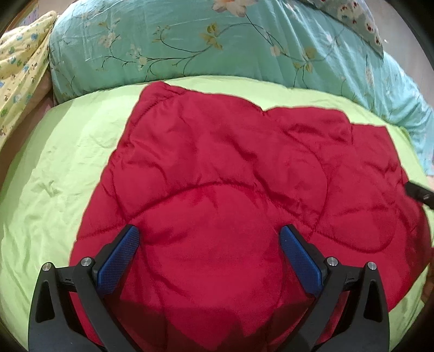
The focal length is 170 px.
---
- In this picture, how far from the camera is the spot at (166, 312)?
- Close to 0.082 m.
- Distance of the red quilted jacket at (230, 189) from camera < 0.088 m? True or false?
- False.
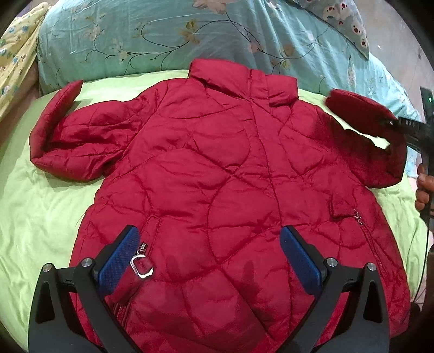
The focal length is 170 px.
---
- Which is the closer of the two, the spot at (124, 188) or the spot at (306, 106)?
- The spot at (124, 188) is the nearer one.
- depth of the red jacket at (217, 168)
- 0.214 m.
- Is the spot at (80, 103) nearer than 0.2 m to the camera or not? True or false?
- False.
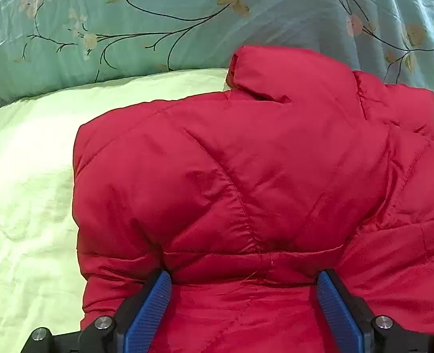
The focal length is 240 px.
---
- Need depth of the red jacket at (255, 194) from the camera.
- Looks like 0.106 m.
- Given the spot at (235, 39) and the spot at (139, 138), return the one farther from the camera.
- The spot at (235, 39) is the more distant one.
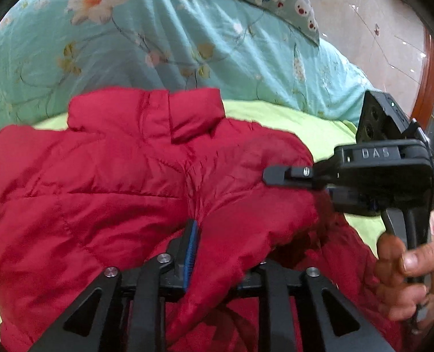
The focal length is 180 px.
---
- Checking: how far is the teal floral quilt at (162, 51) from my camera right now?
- The depth is 0.258 m.
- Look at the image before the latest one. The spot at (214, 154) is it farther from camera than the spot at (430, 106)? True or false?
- False.
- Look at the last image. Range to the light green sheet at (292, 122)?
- About 0.421 m.
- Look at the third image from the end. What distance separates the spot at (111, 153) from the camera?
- It's about 0.224 m away.
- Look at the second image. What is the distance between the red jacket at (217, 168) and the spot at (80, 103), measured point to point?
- I'd say 0.378 m.
